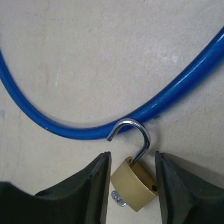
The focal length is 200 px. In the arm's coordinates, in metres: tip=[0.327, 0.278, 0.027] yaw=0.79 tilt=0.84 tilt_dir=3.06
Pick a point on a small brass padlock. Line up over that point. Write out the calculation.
Small brass padlock: at (133, 184)
Where the gripper would land: (140, 147)
Error right in the image ≈ -0.002 m
Error up in the image ≈ -0.028 m
Image right, in the arm's axes = (cos(yaw), sin(yaw)) = (cos(0.79), sin(0.79)) = (0.704, 0.710)
Image up, in the arm's axes = (-sin(yaw), cos(yaw)) = (-0.710, 0.704)
Move = error right × image right + error up × image up = -0.002 × (0.704, 0.710) + (-0.028) × (-0.710, 0.704) = (0.018, -0.021) m
Goal = tip + move = (0.327, 0.278) + (0.018, -0.021) = (0.345, 0.257) m
Length of the move = √(0.018² + (-0.021)²) = 0.028 m
Lined up before the move (within 0.02 m)? 0.028 ≥ 0.02, so no
